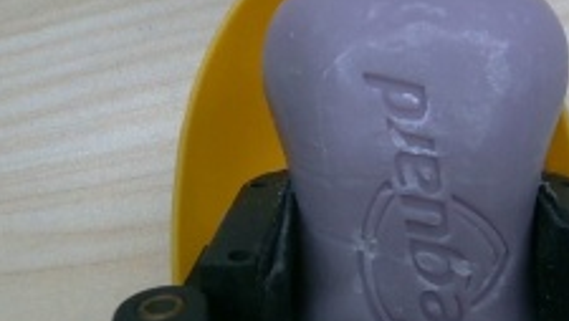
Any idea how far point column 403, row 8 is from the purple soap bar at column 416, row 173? 24 mm
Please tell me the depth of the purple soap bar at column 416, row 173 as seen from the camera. 78 mm
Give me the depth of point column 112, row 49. 166 mm
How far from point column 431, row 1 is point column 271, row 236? 41 mm
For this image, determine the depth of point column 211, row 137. 100 mm
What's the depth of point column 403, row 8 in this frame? 78 mm
